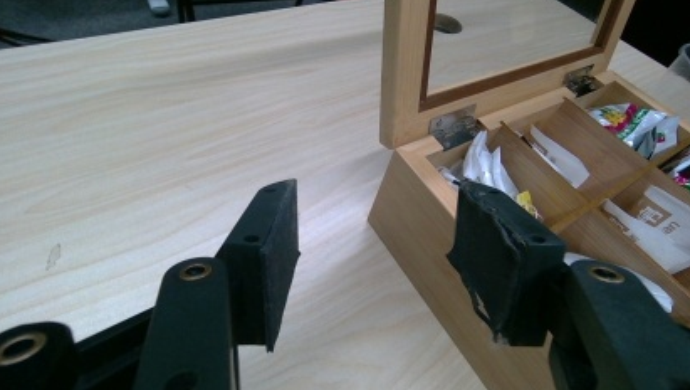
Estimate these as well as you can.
[request] Find the real distance, not the image one, between point (151, 246) and point (519, 63). Don't use digits.
[reply] Twenty-seven centimetres
[request] How far from the camera would you say point (685, 165) is? Don't use digits.
[reply] Twenty-four centimetres
[request] Length of the straight line joining point (365, 209) and point (219, 244)? Don't use digits.
[reply] Ten centimetres
[request] How far away does point (219, 244) sit from the point where this was shot? Don't use digits.
[reply] Twenty-three centimetres
[request] Judge whether point (365, 209) lies more than 40 centimetres away from the camera.
[reply] No
[request] How far from the camera would you say point (348, 17) is? Don't use digits.
[reply] Forty-three centimetres
[request] From this vantage point, how far off is point (151, 246)? Don't use digits.
[reply] Twenty-two centimetres
